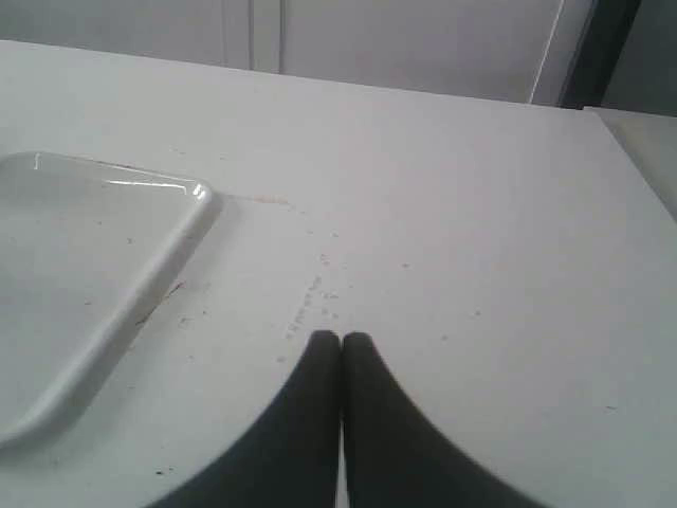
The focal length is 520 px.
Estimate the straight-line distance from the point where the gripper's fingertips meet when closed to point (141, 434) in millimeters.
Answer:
210

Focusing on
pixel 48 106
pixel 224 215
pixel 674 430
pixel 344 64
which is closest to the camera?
pixel 674 430

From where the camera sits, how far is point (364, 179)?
1.729 feet

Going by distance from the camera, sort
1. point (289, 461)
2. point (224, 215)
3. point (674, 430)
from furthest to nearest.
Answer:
point (224, 215) → point (674, 430) → point (289, 461)

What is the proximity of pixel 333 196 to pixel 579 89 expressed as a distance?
2.573 feet

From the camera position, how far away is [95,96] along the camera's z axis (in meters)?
0.64

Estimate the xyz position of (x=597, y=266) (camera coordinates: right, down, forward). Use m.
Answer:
(0.215, 0.031, 0.435)

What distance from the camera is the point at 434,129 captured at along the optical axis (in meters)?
0.64

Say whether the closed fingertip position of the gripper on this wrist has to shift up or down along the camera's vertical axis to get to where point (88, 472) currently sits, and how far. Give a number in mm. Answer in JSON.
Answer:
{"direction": "down", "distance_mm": 89}

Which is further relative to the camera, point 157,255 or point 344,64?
point 344,64

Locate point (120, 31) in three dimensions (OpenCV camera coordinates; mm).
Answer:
(-480, -437, 1162)

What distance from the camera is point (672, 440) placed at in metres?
0.30

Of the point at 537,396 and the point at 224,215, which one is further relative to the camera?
the point at 224,215

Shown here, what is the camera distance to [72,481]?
0.26 metres

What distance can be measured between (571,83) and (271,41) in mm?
632

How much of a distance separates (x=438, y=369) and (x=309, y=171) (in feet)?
0.86

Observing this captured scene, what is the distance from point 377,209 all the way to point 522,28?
0.76m

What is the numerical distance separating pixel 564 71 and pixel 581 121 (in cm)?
46.9

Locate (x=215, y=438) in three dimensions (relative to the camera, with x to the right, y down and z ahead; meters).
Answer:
(-0.066, 0.113, 0.284)

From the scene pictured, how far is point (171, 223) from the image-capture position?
0.44 metres

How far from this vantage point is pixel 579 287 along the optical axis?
0.41m

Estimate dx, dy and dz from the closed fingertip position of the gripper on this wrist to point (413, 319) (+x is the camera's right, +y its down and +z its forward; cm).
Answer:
(5.2, 3.0, 24.9)

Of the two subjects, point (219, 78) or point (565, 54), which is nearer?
point (219, 78)

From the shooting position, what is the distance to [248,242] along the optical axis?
1.401ft

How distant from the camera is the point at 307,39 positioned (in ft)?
3.71

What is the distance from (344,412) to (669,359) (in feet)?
1.14

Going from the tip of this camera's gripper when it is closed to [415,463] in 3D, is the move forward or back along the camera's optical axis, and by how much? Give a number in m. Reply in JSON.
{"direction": "back", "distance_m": 0.052}
